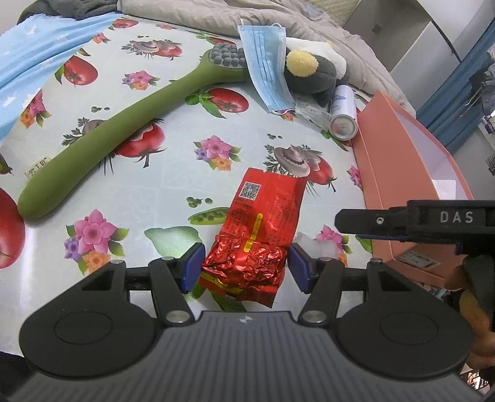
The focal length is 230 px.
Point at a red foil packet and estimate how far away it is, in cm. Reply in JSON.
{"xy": [263, 223], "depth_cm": 15.4}
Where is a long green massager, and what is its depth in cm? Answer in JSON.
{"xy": [124, 136], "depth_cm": 22.0}
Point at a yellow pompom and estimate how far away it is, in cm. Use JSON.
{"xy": [312, 71], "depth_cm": 35.6}
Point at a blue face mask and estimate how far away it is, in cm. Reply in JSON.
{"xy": [266, 83], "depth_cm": 38.8}
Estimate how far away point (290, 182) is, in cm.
16.3
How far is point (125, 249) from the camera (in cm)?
17.2
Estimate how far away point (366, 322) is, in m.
0.051
